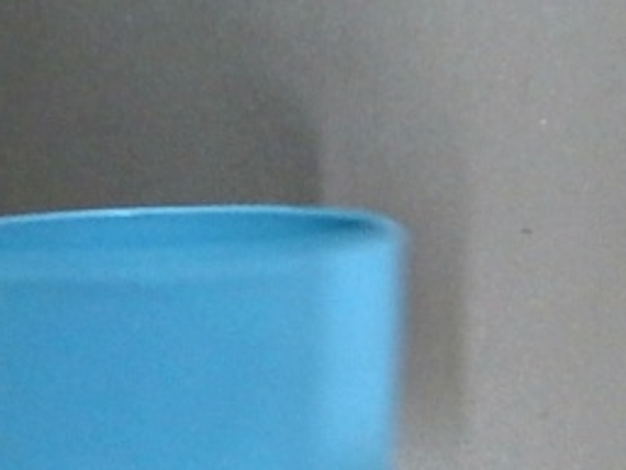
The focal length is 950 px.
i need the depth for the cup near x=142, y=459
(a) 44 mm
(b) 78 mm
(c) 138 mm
c
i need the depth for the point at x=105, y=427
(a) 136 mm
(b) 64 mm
a
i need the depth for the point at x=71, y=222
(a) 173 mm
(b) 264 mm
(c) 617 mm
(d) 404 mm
a
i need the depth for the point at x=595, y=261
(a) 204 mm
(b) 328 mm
a
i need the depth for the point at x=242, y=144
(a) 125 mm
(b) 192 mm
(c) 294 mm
b
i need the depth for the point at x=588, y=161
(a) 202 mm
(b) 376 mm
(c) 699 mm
a
